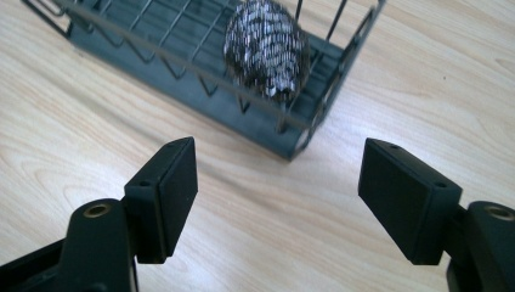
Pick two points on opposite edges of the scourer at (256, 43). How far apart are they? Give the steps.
Physical size ≈ 5.7 cm
Opposite edges: (227, 28), (310, 70)
Size in pixels = sqrt((310 - 227)^2 + (70 - 28)^2) = 93 px
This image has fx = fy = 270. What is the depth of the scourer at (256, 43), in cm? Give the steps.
Depth = focal length * physical size / size in pixels = 270 * 5.7 / 93 = 16.5 cm
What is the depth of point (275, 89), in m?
0.149
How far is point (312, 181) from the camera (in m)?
0.221
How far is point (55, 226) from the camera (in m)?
0.217
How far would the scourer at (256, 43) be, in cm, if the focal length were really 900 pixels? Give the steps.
Depth = focal length * physical size / size in pixels = 900 * 5.7 / 93 = 55.2 cm
